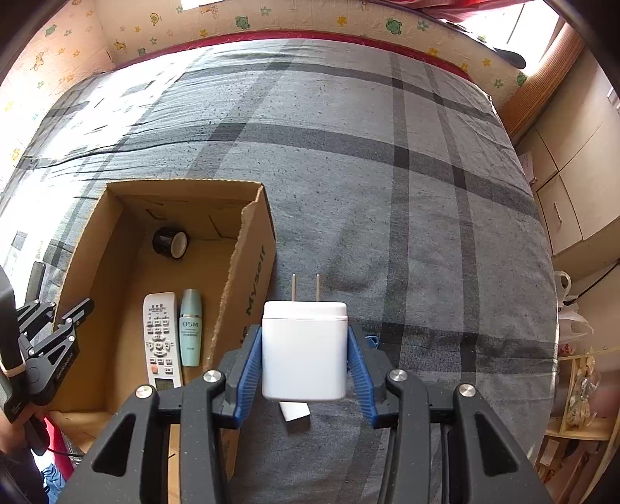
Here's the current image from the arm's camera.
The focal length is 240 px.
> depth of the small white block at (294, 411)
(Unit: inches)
roughly 8.3 in
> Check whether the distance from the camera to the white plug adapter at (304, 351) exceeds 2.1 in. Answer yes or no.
yes
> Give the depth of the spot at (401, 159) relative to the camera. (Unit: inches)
roughly 13.6 in
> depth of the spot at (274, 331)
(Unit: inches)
roughly 4.2 in
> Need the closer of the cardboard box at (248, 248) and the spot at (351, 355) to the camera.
the spot at (351, 355)
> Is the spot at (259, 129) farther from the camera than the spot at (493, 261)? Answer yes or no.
yes
